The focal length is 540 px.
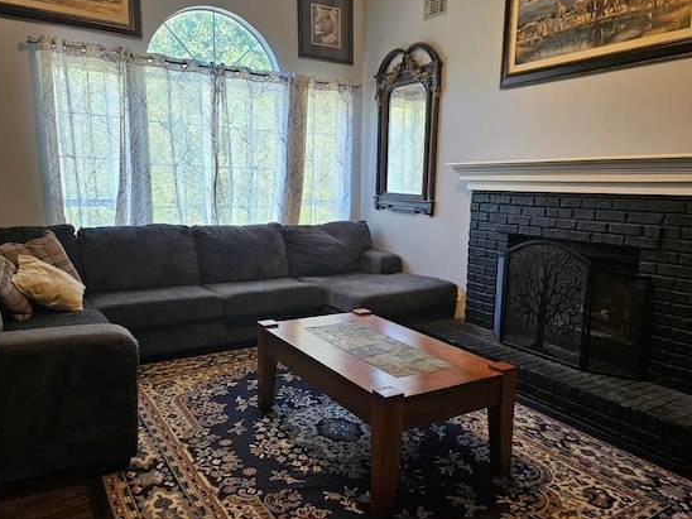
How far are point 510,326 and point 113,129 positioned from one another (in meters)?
3.20

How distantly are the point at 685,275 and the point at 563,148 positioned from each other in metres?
1.10

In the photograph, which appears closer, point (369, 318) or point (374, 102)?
point (369, 318)

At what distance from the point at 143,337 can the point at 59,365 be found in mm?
1432

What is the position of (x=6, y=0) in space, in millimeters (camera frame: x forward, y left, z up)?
(3677, 2231, 1704)

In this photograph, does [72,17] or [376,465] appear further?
[72,17]

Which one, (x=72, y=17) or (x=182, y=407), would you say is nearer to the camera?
(x=182, y=407)

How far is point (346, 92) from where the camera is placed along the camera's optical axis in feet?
16.5

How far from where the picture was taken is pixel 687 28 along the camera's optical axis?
265 centimetres

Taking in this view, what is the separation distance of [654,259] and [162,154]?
11.5ft

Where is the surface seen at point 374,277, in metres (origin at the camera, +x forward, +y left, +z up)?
(4.45, -0.24, -0.15)

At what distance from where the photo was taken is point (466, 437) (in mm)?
2583

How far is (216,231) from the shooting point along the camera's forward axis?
168 inches

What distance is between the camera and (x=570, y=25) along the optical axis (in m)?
3.24

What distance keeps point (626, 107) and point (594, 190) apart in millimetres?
476

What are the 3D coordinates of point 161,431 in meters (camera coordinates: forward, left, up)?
(2.60, 0.89, -0.83)

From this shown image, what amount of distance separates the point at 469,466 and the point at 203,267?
2590 millimetres

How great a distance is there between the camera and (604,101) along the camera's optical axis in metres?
3.07

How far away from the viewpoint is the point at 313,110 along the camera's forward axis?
16.0 feet

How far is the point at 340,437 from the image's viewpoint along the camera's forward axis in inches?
100

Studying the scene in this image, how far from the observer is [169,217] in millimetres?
4376

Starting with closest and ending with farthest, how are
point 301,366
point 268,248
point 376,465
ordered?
point 376,465
point 301,366
point 268,248

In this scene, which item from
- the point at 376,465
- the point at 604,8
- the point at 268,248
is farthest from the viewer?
the point at 268,248
